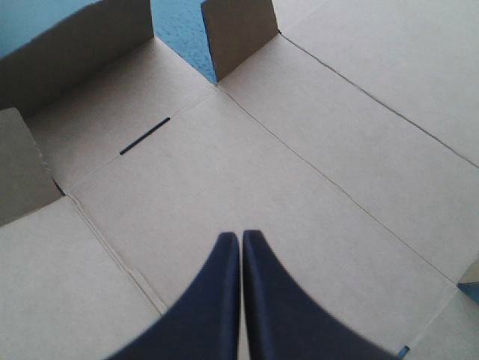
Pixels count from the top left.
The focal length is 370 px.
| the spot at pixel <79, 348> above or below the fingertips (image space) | Below. |
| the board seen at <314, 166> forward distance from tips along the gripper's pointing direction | 21.7 cm. |
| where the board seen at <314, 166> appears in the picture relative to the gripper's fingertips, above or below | Above. |
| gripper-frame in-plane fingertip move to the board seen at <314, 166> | Right 7.3 cm, down 5.3 cm. |
